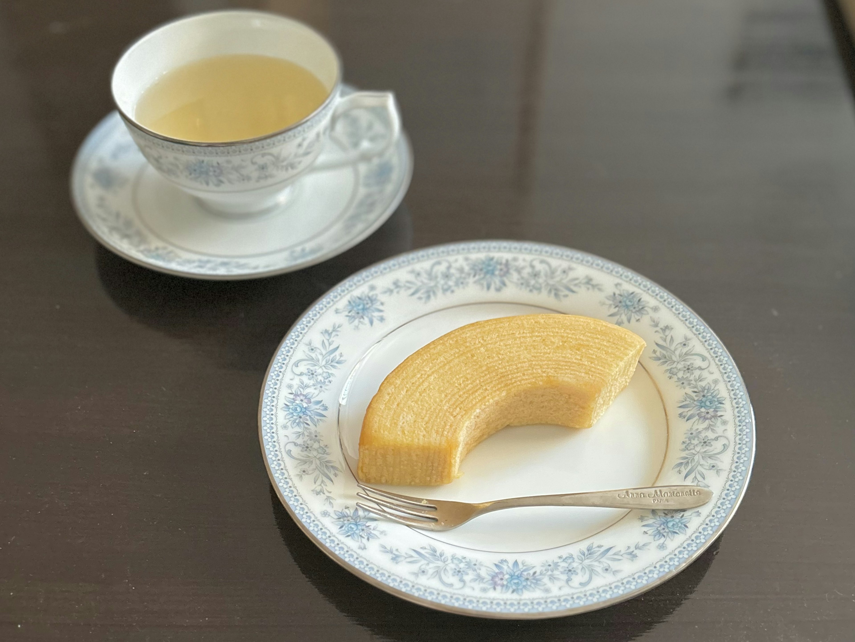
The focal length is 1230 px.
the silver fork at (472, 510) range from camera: 405 mm
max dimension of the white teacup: 118 mm
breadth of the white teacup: 83 mm
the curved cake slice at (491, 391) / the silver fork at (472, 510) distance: 42 mm
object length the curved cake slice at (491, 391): 102 mm
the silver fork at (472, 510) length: 116 mm
